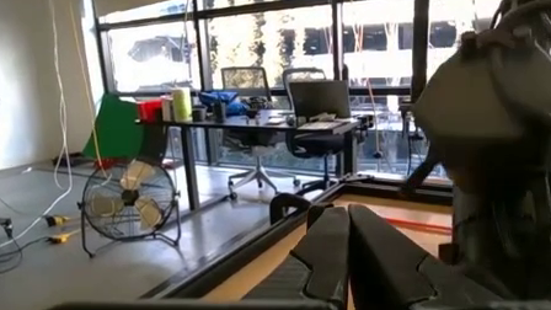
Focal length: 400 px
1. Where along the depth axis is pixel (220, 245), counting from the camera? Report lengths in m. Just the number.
2.412
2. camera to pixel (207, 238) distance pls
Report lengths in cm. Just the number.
252.4
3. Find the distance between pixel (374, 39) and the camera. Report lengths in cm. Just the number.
318.4
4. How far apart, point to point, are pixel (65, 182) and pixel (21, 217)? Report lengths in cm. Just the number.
89.9
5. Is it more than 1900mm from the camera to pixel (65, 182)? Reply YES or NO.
YES
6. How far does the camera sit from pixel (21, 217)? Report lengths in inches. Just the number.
117.8
